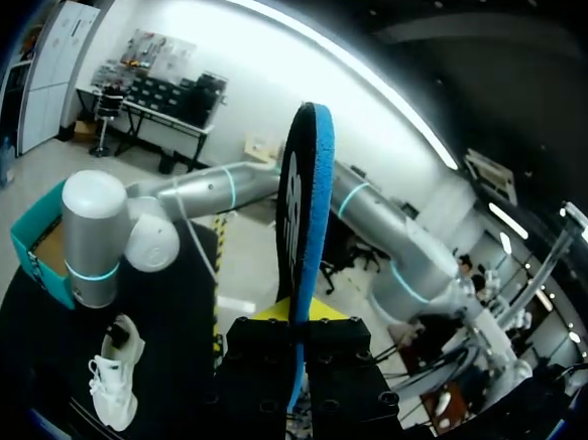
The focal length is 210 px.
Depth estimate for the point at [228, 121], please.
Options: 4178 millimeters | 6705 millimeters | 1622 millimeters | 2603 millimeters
2603 millimeters
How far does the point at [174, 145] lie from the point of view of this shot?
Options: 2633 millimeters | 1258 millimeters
2633 millimeters
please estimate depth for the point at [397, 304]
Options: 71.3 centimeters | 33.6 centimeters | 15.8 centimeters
33.6 centimeters
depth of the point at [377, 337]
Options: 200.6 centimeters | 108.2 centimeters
200.6 centimeters
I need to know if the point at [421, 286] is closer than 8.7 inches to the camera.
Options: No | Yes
No
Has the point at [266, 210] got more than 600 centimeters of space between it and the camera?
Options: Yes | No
No
